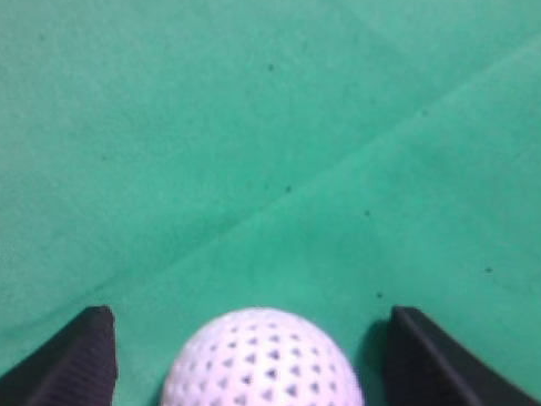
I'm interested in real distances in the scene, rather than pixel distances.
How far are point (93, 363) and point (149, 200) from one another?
0.043 m

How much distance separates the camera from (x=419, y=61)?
0.421 ft

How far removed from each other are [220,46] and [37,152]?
0.049 m

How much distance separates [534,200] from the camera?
133mm

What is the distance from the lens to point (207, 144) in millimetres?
127

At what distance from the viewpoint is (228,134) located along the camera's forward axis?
0.127 meters

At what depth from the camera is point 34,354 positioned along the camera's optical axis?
9.1cm

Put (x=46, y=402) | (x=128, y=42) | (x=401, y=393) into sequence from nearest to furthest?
(x=46, y=402), (x=401, y=393), (x=128, y=42)

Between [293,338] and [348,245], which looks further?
[348,245]

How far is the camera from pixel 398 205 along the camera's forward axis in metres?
0.131

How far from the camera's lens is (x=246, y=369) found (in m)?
0.092

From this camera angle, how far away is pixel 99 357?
10.0cm

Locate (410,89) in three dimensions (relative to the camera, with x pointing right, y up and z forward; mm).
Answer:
(32, 26, 129)

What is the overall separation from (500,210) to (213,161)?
0.069m

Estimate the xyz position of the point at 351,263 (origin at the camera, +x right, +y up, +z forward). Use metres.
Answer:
(0.020, -0.015, 0.132)

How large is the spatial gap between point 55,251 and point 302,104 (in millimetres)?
68

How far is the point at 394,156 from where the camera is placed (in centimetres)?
13.0

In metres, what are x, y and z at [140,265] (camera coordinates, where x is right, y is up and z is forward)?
(-0.031, -0.015, 0.129)

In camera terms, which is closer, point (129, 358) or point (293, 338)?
point (293, 338)

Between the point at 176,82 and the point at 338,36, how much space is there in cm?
3.9

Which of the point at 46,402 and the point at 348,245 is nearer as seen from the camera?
the point at 46,402

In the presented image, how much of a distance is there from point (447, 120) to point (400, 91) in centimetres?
1.3

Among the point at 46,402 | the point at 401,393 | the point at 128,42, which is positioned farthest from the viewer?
the point at 128,42
